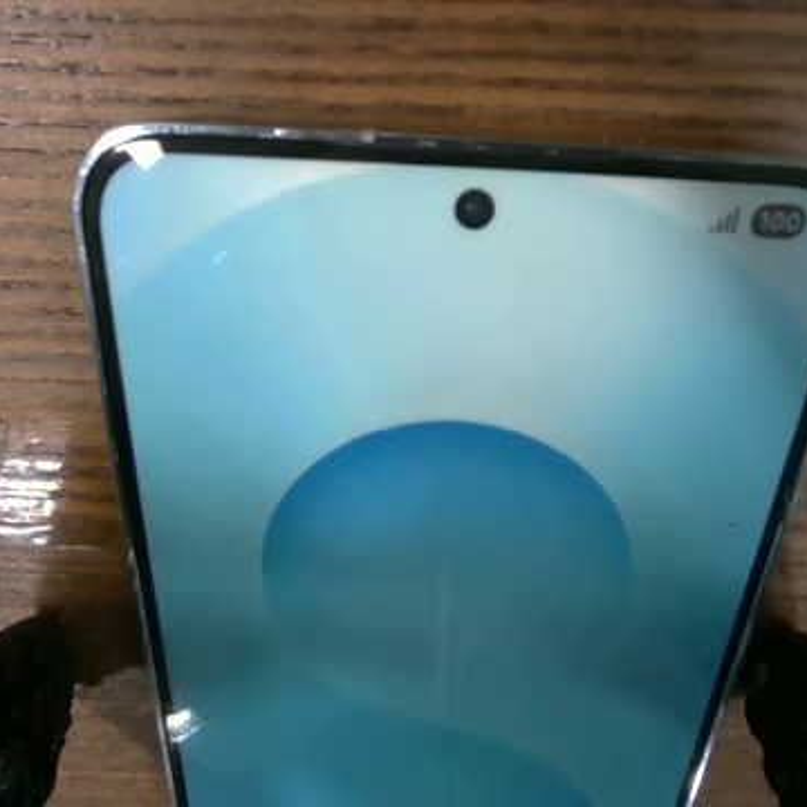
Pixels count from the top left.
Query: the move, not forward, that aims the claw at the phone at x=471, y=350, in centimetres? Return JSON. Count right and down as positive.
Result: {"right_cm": 0.6, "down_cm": -4.6}
